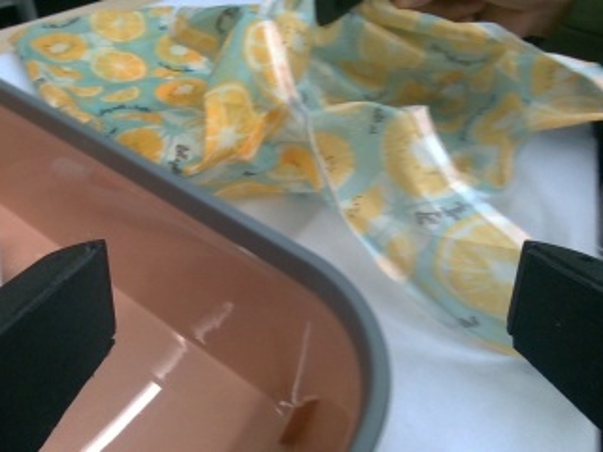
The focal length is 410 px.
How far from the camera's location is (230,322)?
164 mm

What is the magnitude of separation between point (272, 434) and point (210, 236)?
0.295 ft

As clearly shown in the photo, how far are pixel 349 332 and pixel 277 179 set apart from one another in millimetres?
166

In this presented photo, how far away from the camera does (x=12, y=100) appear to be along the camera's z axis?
16.4 centimetres

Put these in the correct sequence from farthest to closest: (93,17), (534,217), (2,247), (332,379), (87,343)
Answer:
1. (93,17)
2. (534,217)
3. (2,247)
4. (332,379)
5. (87,343)

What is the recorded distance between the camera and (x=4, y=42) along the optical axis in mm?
374

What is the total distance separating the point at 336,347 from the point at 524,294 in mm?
58

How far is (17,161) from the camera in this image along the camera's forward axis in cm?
18.8

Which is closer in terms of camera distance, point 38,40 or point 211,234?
point 211,234

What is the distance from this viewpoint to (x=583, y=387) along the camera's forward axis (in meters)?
0.08

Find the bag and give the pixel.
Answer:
(402, 159)

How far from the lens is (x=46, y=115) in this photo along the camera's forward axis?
158 mm

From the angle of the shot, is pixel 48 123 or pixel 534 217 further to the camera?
pixel 534 217

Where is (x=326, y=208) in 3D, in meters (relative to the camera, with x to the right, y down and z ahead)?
(0.016, -0.011, 0.266)

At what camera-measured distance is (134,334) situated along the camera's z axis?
18.8cm

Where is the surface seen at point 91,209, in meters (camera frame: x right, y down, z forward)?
(-0.094, -0.007, 0.175)

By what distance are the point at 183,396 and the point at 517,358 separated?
164 mm

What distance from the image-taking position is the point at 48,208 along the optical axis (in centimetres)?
19.7
